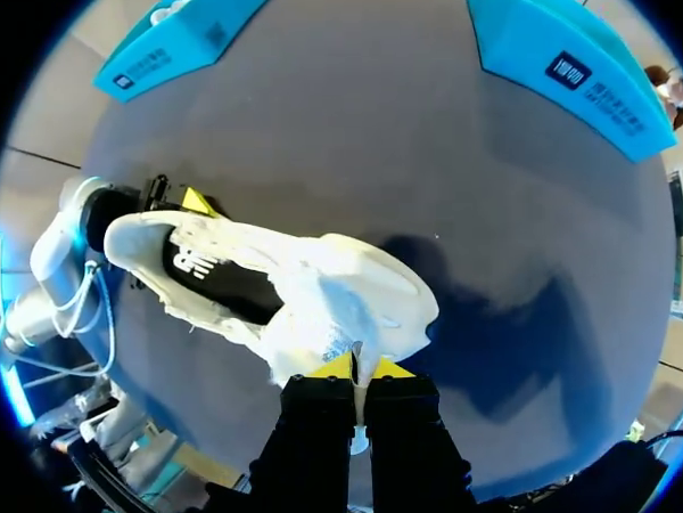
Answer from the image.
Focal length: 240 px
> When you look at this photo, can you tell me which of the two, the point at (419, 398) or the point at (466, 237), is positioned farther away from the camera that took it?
The point at (466, 237)
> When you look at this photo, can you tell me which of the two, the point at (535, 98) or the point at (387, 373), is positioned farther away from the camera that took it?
The point at (535, 98)
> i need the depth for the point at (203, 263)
Approx. 0.202 metres
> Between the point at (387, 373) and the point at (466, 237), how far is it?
Approx. 0.162 metres
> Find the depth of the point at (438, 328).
Approx. 0.206 metres
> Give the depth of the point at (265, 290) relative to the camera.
Approx. 0.215 metres
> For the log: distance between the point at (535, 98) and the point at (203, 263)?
Approx. 0.451 metres
